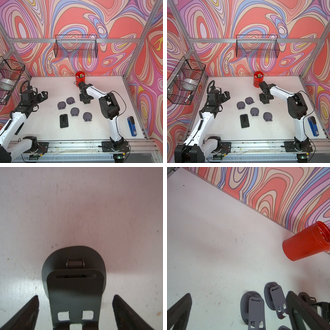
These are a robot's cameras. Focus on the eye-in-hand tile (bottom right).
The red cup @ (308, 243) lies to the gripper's right.
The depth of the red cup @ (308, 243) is 352 mm.
